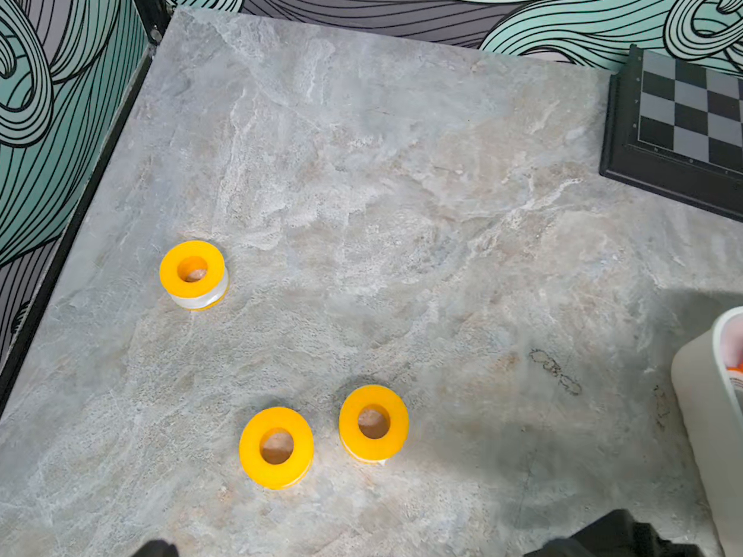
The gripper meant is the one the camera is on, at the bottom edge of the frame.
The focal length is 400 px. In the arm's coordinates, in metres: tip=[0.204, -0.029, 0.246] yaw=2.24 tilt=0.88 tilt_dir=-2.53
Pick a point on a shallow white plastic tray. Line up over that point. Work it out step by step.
Shallow white plastic tray: at (716, 433)
Where the gripper would land: (340, 524)
Gap right in the picture: about 0.318 m
Gap up in the picture: about 0.063 m
Picture right, in the arm's axes = (cos(yaw), sin(yaw)) = (cos(2.24), sin(2.24)) = (-0.620, 0.784)
Picture up, in the arm's axes = (-sin(yaw), cos(yaw)) = (-0.784, -0.620)
Move = gap right * picture right + gap up * picture up = 0.318 * (-0.620, 0.784) + 0.063 * (-0.784, -0.620) = (-0.247, 0.210) m
New position = tip + move = (0.204, -0.029) + (-0.247, 0.210) = (-0.043, 0.181) m
Length of the move = sqrt((-0.247)^2 + 0.210^2) = 0.324 m
Lined up already (within 0.02 m)? 0.324 >= 0.02, so no
